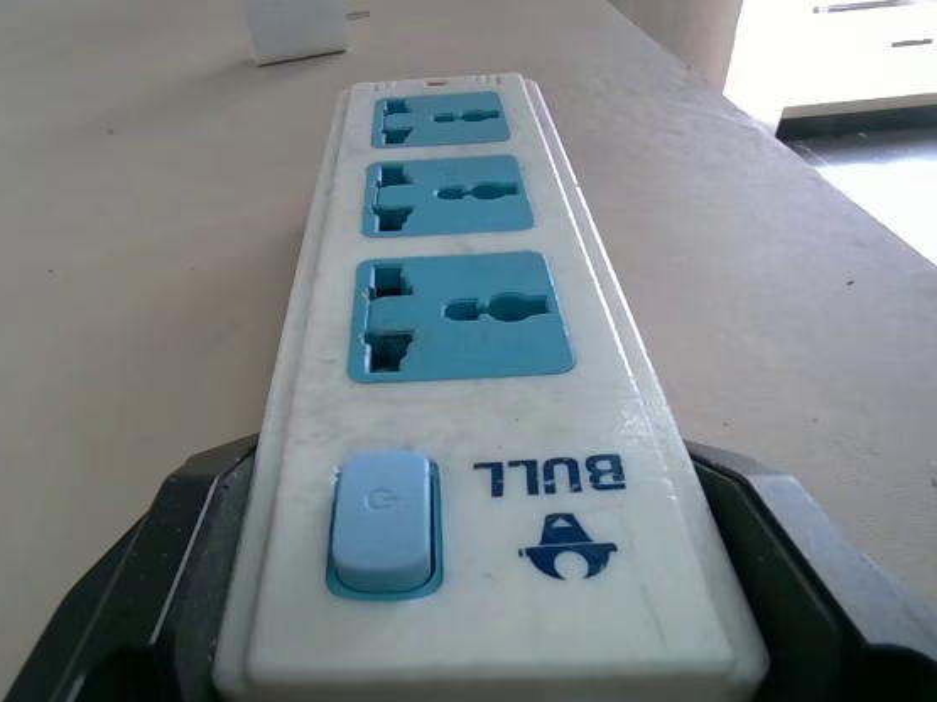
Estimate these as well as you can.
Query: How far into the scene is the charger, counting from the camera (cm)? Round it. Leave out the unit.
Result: 30
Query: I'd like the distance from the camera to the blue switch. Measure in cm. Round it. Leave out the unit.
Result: 7
